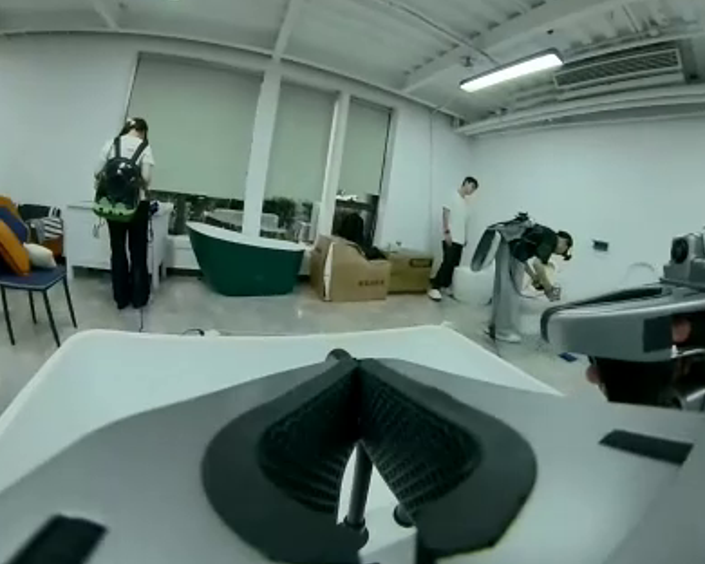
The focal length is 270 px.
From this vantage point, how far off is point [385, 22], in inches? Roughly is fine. Roughly 70 inches from the viewpoint.
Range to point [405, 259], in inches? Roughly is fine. Point [405, 259] sits about 126 inches away.
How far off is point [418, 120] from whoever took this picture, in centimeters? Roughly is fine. Roughly 332 centimeters.
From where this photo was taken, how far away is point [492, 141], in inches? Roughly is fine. Point [492, 141] sits about 133 inches away.
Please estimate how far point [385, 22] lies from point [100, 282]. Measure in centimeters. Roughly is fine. Estimated: 365 centimeters.
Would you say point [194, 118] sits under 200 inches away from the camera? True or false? True
